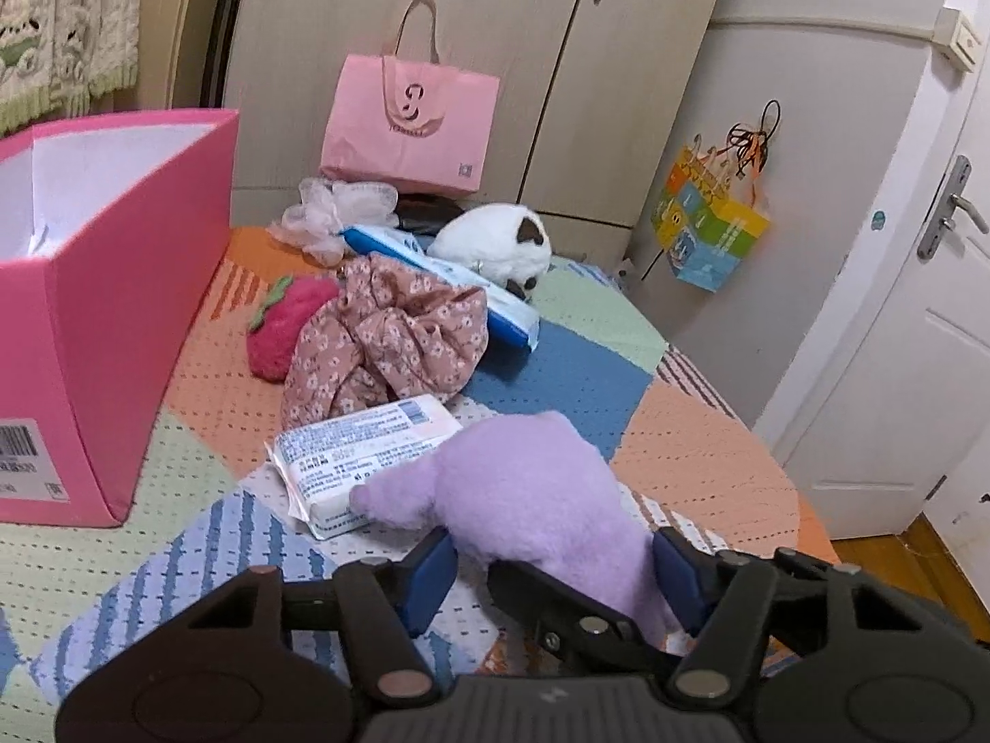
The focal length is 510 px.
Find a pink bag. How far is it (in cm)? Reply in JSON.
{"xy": [409, 127], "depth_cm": 81.8}
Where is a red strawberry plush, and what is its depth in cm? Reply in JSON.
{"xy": [287, 325], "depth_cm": 21.9}
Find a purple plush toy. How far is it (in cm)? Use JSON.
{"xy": [525, 489], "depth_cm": 14.5}
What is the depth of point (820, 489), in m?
1.100
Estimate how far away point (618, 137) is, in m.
1.098
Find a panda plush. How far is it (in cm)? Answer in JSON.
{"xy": [498, 250], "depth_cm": 32.0}
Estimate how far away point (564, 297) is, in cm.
40.9
